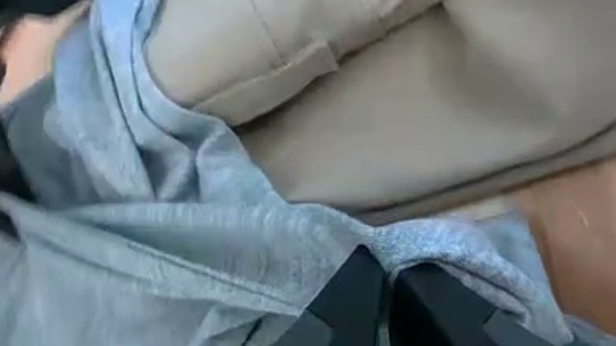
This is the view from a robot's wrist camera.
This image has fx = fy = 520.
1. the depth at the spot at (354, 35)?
About 16.4 centimeters from the camera.
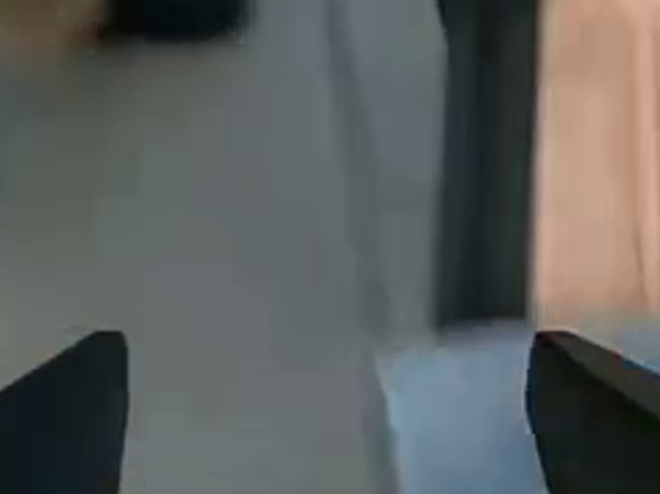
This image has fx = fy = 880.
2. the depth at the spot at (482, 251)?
About 18.7 centimeters from the camera.
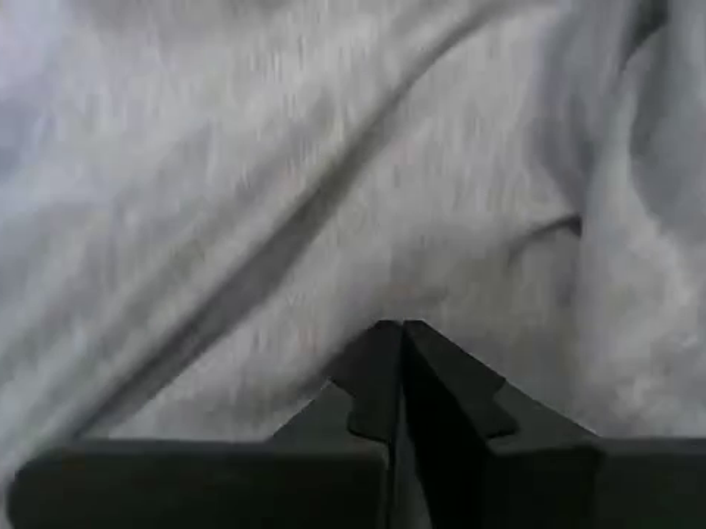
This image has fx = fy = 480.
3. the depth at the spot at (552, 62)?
About 12.9 centimeters from the camera.
